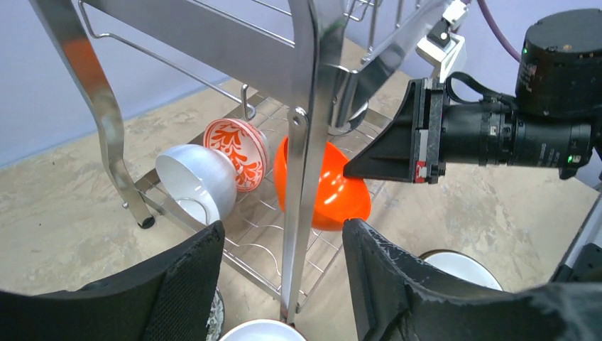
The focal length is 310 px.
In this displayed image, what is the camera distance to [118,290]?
68 millimetres

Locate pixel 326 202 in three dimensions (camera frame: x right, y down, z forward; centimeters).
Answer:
(2.2, 3.0, 31.4)

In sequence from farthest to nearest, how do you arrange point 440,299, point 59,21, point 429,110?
point 429,110
point 59,21
point 440,299

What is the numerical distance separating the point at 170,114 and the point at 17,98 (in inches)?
9.01

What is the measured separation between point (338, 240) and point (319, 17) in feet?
1.345

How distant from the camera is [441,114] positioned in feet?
0.876

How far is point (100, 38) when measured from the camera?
506 mm

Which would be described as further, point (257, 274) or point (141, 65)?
point (141, 65)

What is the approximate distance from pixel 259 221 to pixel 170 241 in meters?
0.134

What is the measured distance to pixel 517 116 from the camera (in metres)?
0.244

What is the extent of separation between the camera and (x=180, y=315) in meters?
0.093

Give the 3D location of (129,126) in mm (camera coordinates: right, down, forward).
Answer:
(-340, -92, 585)

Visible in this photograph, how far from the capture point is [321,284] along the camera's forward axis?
1.410 feet

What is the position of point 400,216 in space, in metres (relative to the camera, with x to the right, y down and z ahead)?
(0.160, 0.072, 0.513)

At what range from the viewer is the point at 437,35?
0.934 feet

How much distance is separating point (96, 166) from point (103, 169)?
0.051ft

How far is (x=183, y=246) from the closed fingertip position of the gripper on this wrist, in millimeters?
54

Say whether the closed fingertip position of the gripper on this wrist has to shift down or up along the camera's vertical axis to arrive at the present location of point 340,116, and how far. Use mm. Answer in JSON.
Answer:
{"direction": "up", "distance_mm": 50}

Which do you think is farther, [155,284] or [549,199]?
[549,199]

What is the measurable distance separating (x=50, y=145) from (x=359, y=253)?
2.115 feet

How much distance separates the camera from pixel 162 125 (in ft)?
1.947

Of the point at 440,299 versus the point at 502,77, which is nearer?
the point at 440,299

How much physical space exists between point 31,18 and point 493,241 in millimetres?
781

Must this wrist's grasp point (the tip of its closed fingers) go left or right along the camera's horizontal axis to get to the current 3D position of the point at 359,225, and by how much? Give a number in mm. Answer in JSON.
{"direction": "right", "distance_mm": 32}

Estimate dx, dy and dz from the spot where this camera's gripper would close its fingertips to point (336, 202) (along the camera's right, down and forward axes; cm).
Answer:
(4.0, 0.5, 17.0)

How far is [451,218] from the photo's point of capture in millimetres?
520

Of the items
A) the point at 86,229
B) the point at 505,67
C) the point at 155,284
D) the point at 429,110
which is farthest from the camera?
the point at 505,67
